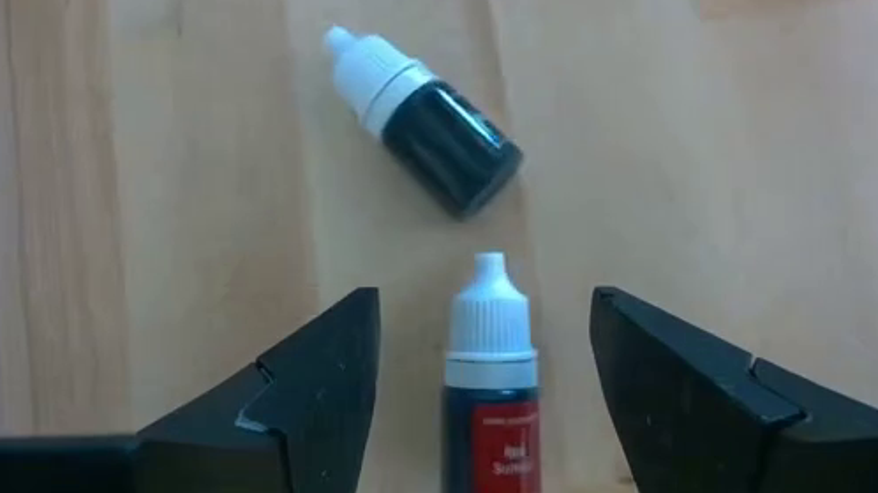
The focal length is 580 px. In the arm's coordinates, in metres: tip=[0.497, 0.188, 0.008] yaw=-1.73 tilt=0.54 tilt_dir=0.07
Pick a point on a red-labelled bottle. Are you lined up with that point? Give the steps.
Red-labelled bottle: at (489, 404)
Going straight down, the gripper lands at: (498, 320)
Gap right in the picture ≈ -0.002 m
Gap up in the picture ≈ -0.014 m
Picture right, in the arm's axes = (cos(yaw), sin(yaw)) = (cos(-1.73), sin(-1.73)) = (-0.159, -0.987)
Picture up, in the arm's axes = (-sin(yaw), cos(yaw)) = (0.987, -0.159)
Move = gap right × picture right + gap up × picture up = -0.002 × (-0.159, -0.987) + (-0.014) × (0.987, -0.159) = (-0.013, 0.004) m
New position = tip + move = (0.497, 0.188) + (-0.013, 0.004) = (0.484, 0.192) m
Distance to move = √((-0.013)² + 0.004²) = 0.014 m
Lined up (within 0.02 m)? 0.014 < 0.02, so yes
